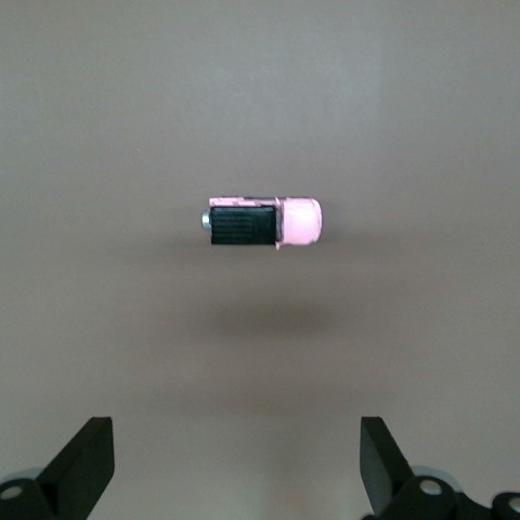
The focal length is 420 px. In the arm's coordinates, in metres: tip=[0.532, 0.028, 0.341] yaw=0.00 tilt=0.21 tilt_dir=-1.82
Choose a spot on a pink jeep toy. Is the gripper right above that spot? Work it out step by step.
Pink jeep toy: pixel (268, 221)
Spot straight below the gripper: (268, 241)
Offset right in the picture ~ 0.000 m
Offset up in the picture ~ 0.021 m
Picture right, in the arm's axes = (cos(yaw), sin(yaw)) = (cos(0.00), sin(0.00)) = (1.000, 0.000)
Picture up, in the arm's axes = (-sin(yaw), cos(yaw)) = (0.000, 1.000)
Move = offset right * picture right + offset up * picture up = 0.000 * (1.000, 0.000) + 0.021 * (0.000, 1.000) = (0.000, 0.021) m
New position = tip + move = (0.532, 0.028) + (0.000, 0.021) = (0.532, 0.049) m
Length of the move = sqrt(0.000**2 + 0.021**2) = 0.021 m
Lined up (within 0.02 m)? 0.021 >= 0.02, so no
